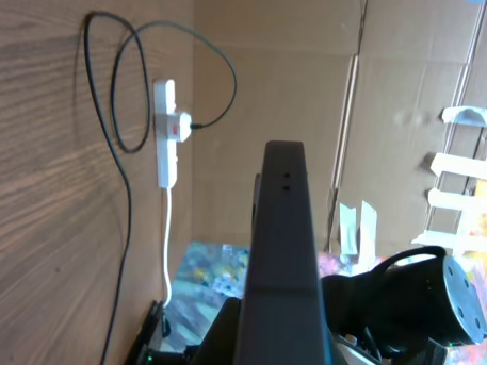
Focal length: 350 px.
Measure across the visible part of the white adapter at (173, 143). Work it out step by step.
Physical span ≈ 20.0 cm
Opposite edges: (171, 80), (175, 180)
Span in pixels = √((175 - 171)² + (180 - 80)²) = 100 px
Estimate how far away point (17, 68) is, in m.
0.269
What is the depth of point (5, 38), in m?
0.254
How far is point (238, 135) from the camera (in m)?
1.007
